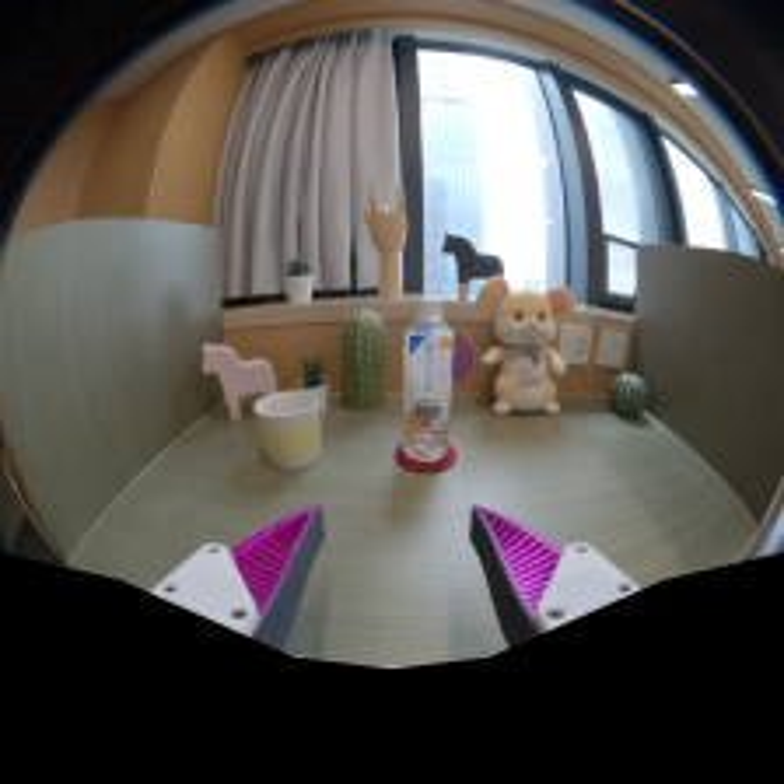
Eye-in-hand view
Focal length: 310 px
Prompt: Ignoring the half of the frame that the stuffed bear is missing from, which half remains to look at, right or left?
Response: right

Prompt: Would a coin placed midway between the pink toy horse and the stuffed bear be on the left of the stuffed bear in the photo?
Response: yes

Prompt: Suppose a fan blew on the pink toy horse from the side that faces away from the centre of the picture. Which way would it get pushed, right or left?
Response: right

